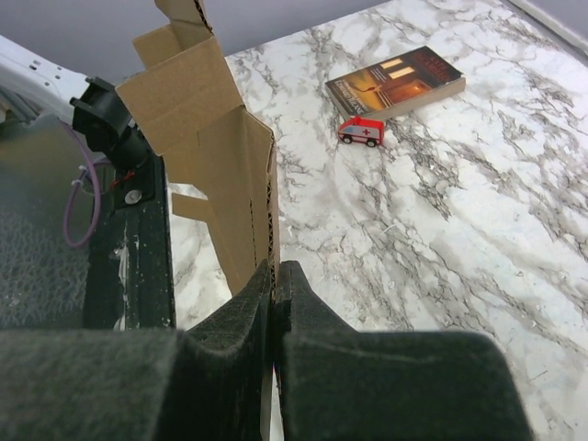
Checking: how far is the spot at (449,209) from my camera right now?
~476 mm.
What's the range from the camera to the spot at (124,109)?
~552 mm.
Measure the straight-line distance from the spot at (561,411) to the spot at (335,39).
~703 mm.
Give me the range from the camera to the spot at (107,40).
~744 mm.
